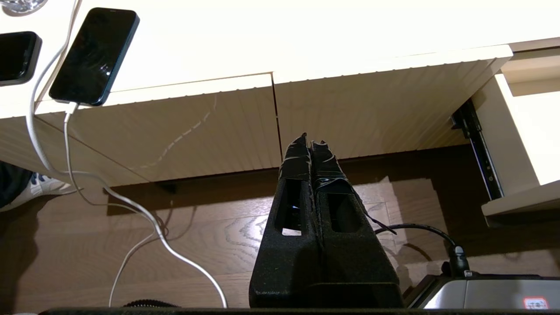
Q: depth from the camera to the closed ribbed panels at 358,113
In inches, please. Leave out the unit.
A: 18.2
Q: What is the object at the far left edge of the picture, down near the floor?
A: It is a shoe on someone's foot.
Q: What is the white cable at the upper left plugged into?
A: It is plugged into a dark smartphone.
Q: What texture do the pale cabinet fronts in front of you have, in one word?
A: Ribbed
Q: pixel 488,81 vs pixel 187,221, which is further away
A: pixel 187,221
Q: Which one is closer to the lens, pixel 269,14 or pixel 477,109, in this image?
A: pixel 269,14
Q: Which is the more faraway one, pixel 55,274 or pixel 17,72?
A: pixel 55,274
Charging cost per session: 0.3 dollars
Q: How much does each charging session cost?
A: Each charging session costs 0.3 dollars.
